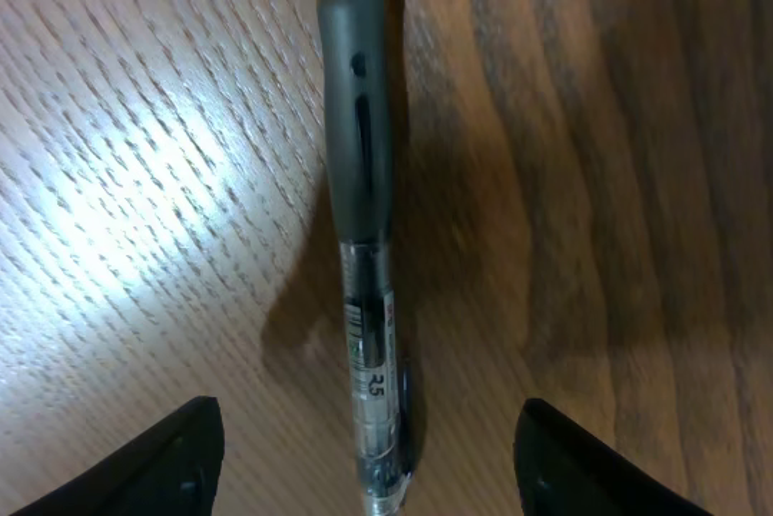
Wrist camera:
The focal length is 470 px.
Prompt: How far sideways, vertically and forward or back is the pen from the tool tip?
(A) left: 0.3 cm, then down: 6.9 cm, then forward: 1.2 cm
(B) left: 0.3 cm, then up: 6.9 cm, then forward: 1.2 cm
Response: (B) left: 0.3 cm, then up: 6.9 cm, then forward: 1.2 cm

